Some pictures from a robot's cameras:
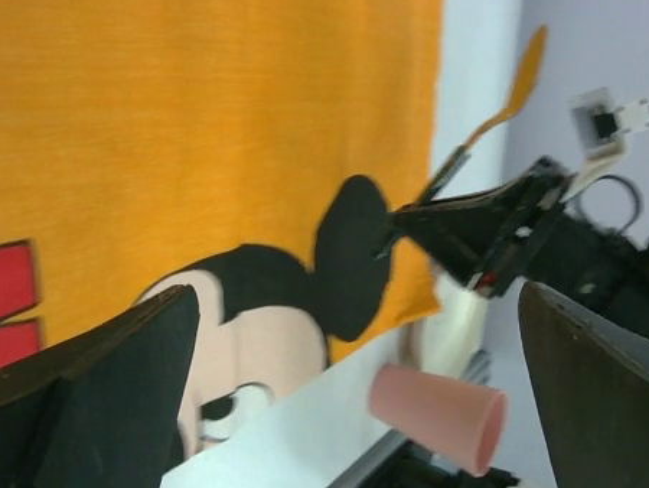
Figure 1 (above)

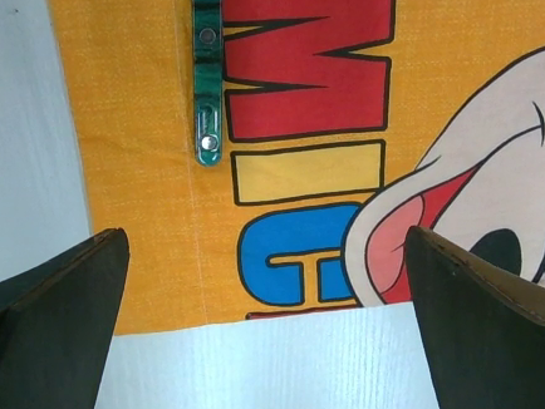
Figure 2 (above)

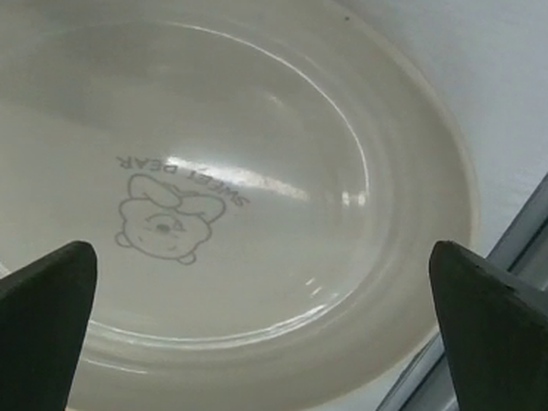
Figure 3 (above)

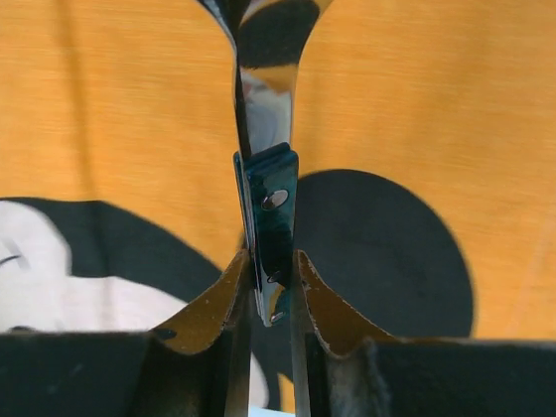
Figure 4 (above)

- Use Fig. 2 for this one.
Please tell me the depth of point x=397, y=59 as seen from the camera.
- About 214 millimetres.
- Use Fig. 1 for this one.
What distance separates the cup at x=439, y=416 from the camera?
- About 564 millimetres.
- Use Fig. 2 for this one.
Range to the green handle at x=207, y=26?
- About 189 millimetres.
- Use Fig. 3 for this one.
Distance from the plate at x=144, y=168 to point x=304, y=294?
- About 82 millimetres.
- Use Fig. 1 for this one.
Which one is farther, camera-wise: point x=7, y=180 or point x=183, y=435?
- Point x=183, y=435.
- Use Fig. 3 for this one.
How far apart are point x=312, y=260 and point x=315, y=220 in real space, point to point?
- About 19 millimetres.
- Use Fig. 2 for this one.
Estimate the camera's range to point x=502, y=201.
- About 259 millimetres.
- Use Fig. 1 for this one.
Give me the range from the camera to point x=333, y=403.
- About 553 millimetres.
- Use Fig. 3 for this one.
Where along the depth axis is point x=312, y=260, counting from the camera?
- About 216 millimetres.
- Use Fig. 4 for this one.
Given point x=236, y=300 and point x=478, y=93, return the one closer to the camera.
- Point x=236, y=300.
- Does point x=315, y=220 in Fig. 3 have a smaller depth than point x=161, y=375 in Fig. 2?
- Yes.
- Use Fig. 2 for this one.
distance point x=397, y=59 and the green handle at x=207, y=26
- About 84 millimetres.
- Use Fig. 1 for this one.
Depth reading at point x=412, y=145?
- About 561 millimetres.
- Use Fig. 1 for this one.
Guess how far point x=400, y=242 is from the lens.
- About 583 millimetres.
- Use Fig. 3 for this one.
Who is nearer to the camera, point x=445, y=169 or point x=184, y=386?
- Point x=445, y=169.
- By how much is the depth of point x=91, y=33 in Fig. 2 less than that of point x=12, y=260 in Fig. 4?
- 60 millimetres.
